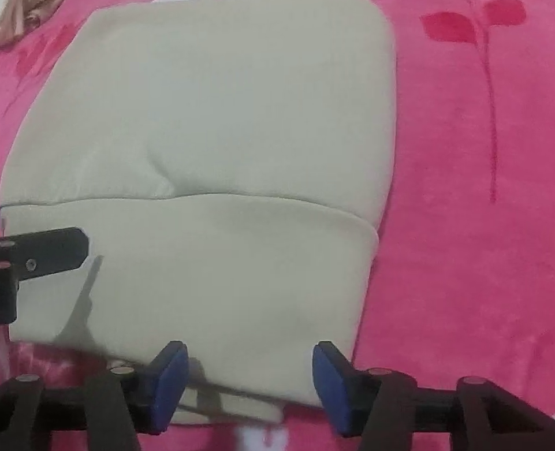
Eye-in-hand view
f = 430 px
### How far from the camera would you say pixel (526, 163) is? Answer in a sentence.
Pixel (526, 163) appears at a camera distance of 0.239 meters.

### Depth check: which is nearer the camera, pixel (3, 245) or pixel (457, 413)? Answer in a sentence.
Of pixel (3, 245) and pixel (457, 413), the one in front from the camera's view is pixel (457, 413).

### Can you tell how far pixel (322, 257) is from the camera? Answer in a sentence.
The estimated depth of pixel (322, 257) from the camera is 0.191 meters.

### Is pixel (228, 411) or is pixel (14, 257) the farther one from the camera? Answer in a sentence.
Out of pixel (228, 411) and pixel (14, 257), the one further from the camera is pixel (228, 411).

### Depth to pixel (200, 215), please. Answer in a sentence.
The estimated depth of pixel (200, 215) from the camera is 0.207 meters.

